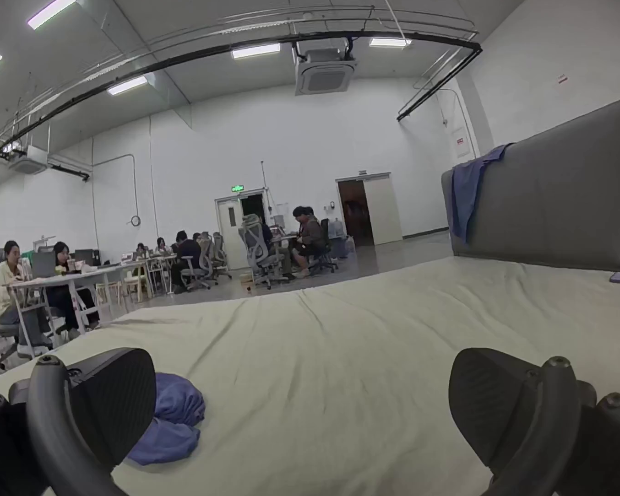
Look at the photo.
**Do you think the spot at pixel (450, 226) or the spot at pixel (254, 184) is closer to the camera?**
the spot at pixel (450, 226)

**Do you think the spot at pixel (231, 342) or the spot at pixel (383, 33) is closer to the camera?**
the spot at pixel (231, 342)

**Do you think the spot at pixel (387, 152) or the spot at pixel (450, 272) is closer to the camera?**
the spot at pixel (450, 272)

